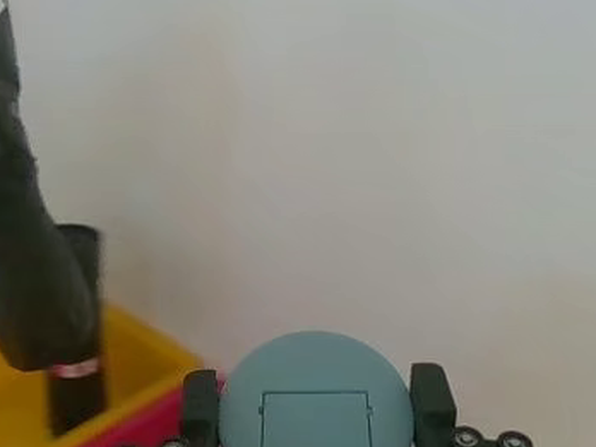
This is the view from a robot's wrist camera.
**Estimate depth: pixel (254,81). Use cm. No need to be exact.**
Around 38 cm.

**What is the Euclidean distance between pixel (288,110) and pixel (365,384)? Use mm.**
Around 237 mm.

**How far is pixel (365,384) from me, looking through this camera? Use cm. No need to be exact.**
Around 16 cm.

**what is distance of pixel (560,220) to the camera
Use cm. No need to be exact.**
Around 29 cm.

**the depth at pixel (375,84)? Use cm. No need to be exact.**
Around 33 cm.

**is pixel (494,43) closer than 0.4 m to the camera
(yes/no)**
Yes.

